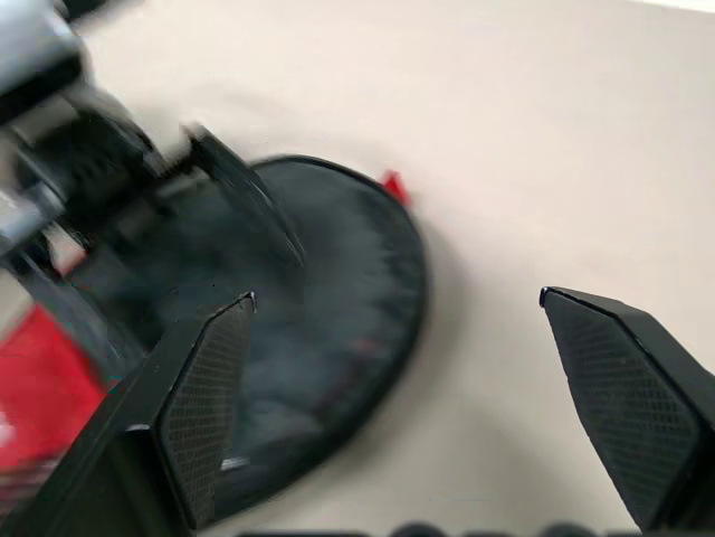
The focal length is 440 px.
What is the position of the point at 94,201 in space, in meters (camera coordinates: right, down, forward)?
(-0.104, -0.027, 0.177)

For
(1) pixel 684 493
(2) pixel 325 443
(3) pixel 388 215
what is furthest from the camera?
(3) pixel 388 215

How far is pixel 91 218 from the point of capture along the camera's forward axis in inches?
7.19

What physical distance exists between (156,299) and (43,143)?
2.97 inches

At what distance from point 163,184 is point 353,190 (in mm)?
95

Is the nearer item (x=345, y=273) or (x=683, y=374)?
(x=683, y=374)

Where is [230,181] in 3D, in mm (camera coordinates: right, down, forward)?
(-52, -38, 193)

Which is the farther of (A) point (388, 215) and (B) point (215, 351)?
(A) point (388, 215)

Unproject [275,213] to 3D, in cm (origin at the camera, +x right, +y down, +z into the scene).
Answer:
(-3.3, -2.4, 19.4)

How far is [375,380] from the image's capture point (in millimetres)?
174

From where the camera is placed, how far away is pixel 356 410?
0.17m

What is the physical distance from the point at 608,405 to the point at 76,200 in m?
0.19

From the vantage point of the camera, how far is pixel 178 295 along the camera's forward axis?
0.20m

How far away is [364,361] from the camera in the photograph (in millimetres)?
180

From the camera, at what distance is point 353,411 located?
0.550ft

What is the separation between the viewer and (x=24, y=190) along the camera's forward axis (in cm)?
17.2

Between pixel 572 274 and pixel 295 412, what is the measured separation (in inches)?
5.59

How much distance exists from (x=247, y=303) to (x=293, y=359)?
0.09 m

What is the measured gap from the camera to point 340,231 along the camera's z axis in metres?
0.23

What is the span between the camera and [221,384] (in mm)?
82

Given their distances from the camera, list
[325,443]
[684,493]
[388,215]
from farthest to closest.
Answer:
[388,215]
[325,443]
[684,493]

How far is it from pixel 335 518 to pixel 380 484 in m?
0.02

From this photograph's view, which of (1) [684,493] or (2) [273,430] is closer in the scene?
(1) [684,493]
